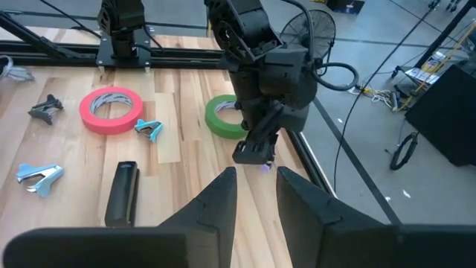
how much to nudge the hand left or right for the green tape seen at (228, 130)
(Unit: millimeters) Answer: 27 millimeters to the left.
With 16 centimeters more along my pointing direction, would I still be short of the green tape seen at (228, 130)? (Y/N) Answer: Y.
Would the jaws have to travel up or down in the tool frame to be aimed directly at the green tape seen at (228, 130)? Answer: Down.
